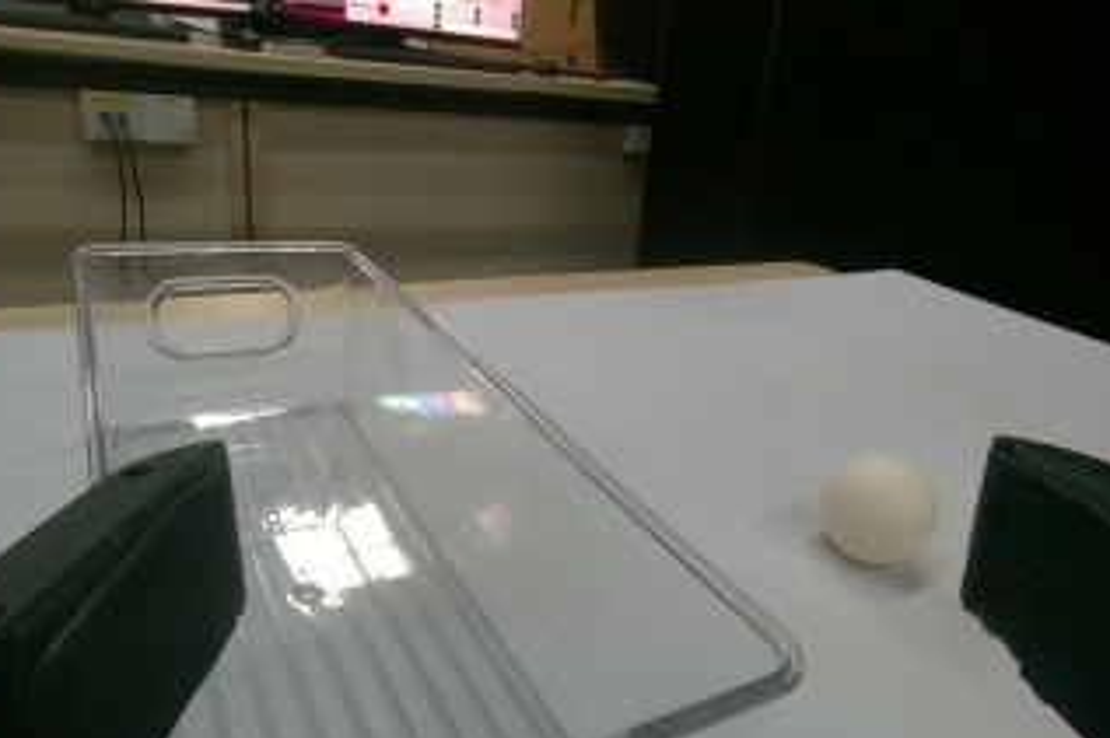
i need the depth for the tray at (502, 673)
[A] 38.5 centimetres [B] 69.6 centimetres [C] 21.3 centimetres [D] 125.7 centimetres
[C] 21.3 centimetres
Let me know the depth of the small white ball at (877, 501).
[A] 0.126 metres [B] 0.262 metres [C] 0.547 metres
[B] 0.262 metres
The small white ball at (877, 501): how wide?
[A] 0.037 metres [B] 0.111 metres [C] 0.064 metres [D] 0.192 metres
[A] 0.037 metres
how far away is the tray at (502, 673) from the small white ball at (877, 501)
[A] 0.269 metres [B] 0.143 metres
[B] 0.143 metres
